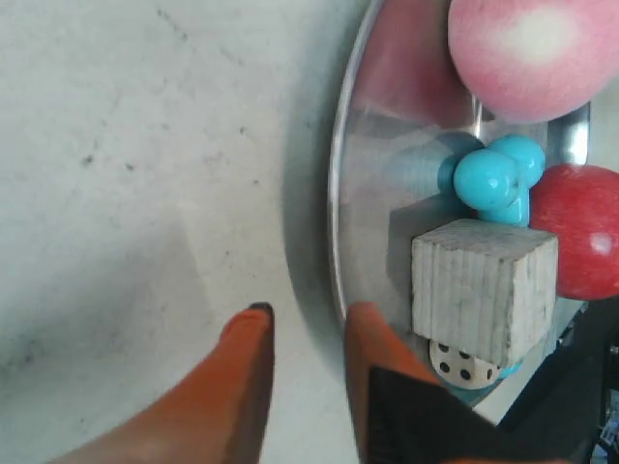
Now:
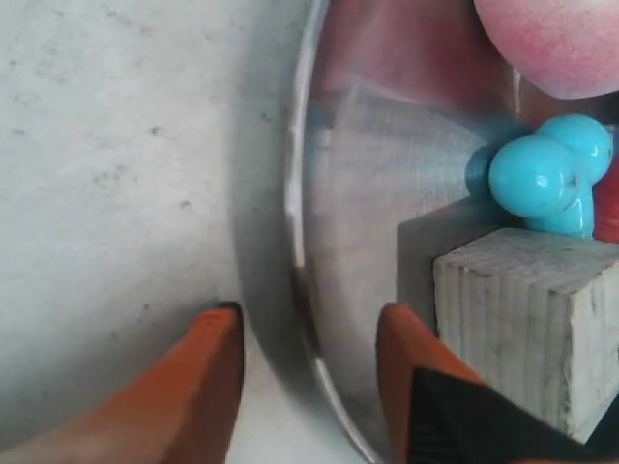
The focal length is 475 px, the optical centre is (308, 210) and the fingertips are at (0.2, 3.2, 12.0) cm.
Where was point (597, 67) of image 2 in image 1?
[535, 104]
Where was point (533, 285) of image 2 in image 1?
[487, 256]
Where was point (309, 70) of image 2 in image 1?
[349, 94]
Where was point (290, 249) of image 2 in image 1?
[327, 218]
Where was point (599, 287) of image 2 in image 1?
[532, 259]
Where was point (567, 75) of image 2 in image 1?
[514, 109]
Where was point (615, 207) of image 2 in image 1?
[544, 206]
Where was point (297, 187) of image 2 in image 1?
[336, 174]
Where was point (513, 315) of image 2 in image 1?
[471, 278]
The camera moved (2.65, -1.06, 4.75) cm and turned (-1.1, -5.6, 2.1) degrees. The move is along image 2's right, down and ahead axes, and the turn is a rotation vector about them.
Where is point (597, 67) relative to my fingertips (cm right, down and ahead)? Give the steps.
In image 1: (535, 104)
Lens distortion: small, but the shift is too small to rely on once the turn is undone
Depth by eye ≈ 14.5 cm
Right of the camera = (x - centre x) * depth / focal length = (597 - 308) * 14.5 / 475 = 8.8 cm
Down from the camera = (y - centre y) * depth / focal length = (67 - 210) * 14.5 / 475 = -4.4 cm
From the fingertips = (right, down, depth) - fingertips = (8.8, -4.4, 14.5) - (0.2, 3.2, 12.0) = (8.6, -7.6, 2.5) cm
Between the fingers? no
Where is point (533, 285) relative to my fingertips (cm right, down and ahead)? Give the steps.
In image 1: (487, 256)
Lens distortion: small
Without the rotation = (487, 256) rotated by (1.1, 5.6, -2.1) degrees = (543, 241)
Disparity in y = 241 - 285 = -44 px
Pixels from centre = 241 - 210 = 31 px
Depth = (focal length * move down - pixels from centre * move ahead) / disparity = (475 * (-1.06) - 31 * 4.75) / (-44) = (-503.5 - 147.25) / (-44) = -650.75 / (-44) = 14.8 cm
Right of the camera = (x - centre x) * depth / focal length = (533 - 308) * 14.8 / 475 = 7.0 cm
Down from the camera = (y - centre y) * depth / focal length = (285 - 210) * 14.8 / 475 = 2.3 cm
From the fingertips = (right, down, depth) - fingertips = (7.0, 2.3, 14.8) - (0.2, 3.2, 12.0) = (6.8, -0.9, 2.8) cm
Between the fingers? no
